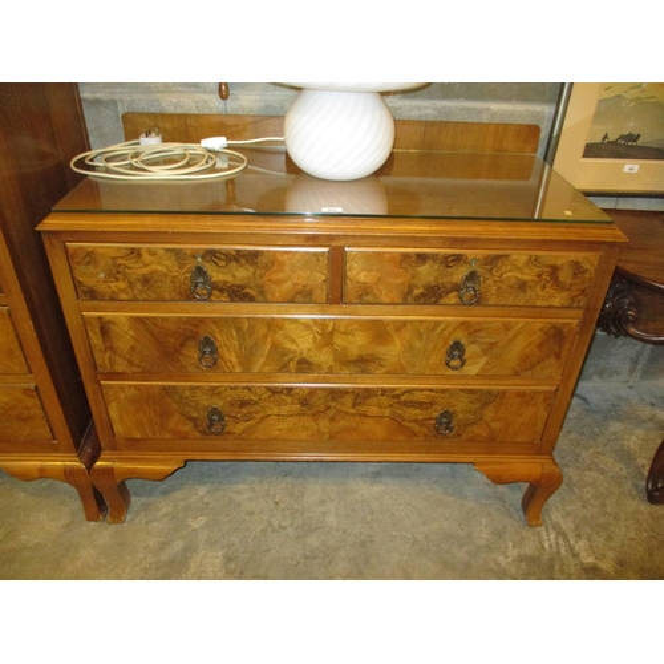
- From the camera, how far is the spot at pixel (379, 397) in feet? Return JSON.
- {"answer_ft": 5.0}
- From the camera, how far is the table lamp in feet? Return JSON.
- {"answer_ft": 4.6}
- From the camera, how far is the coiled white electrical cord in feet? Return JSON.
- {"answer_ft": 5.1}
- From the camera, how far is the long drawer at (332, 345) in feet? Return JSON.
- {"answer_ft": 4.7}
- From the camera, how far is the wooden cabinet at (335, 318) in feet? Return JSON.
- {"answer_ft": 4.6}
- From the camera, how far is the spot at pixel (486, 559) in feet? Return JSON.
- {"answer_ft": 5.3}
- Find the depth of the spot at pixel (276, 518). Answer in feet. Return JSON.
- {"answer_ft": 5.6}
